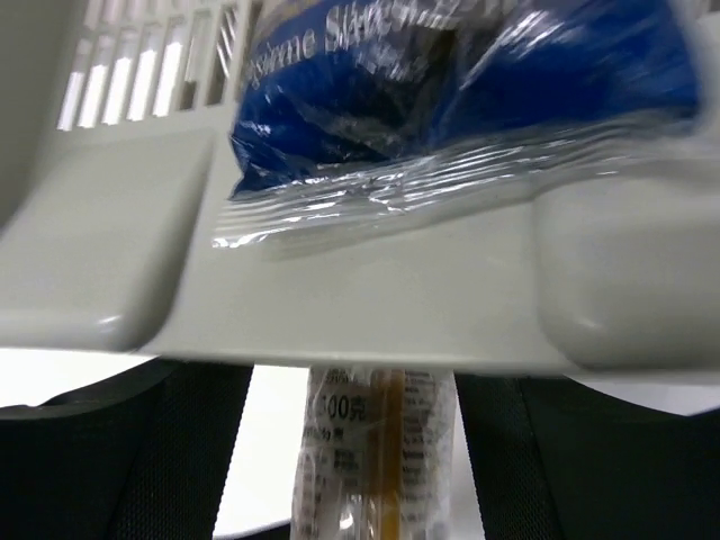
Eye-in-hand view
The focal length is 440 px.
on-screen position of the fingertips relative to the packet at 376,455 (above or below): above
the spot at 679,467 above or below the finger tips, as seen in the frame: below
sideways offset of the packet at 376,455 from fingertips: right by 8 millimeters
